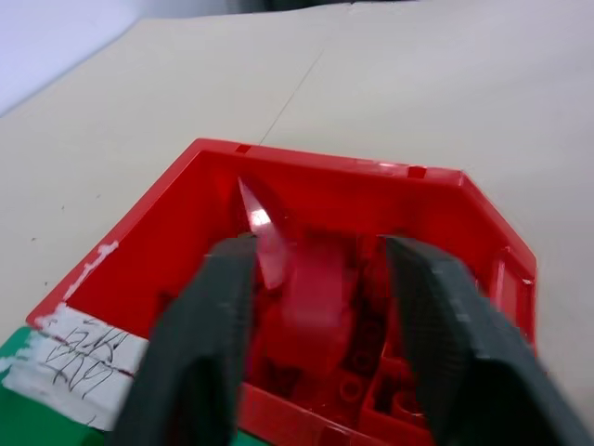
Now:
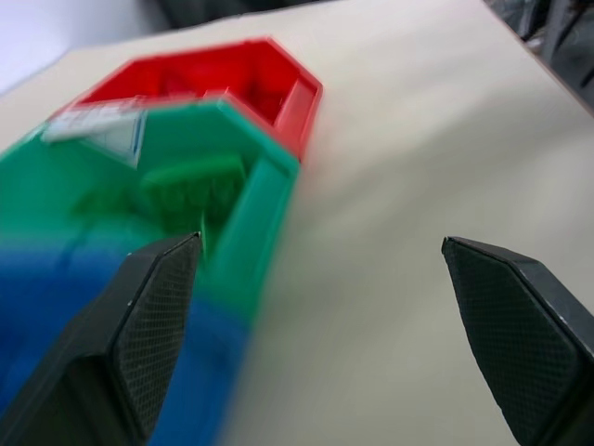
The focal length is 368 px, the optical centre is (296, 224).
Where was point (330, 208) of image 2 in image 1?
out of view
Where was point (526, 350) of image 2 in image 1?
on the gripper
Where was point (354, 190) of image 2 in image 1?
out of view
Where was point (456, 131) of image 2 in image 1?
out of view
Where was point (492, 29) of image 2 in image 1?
out of view
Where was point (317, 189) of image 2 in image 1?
out of view
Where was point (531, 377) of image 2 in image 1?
on the gripper
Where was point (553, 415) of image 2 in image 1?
on the gripper
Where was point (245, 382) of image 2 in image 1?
out of view
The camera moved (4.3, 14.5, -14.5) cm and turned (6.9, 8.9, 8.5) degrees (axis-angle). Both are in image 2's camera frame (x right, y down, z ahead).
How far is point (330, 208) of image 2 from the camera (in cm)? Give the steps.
Same point in image 1: out of view, so can't triangulate
Estimated depth ≈ 24.8 cm
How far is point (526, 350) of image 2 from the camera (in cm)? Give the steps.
Same point in image 1: it moves with the camera, so can't triangulate
Estimated depth ≈ 6.7 cm
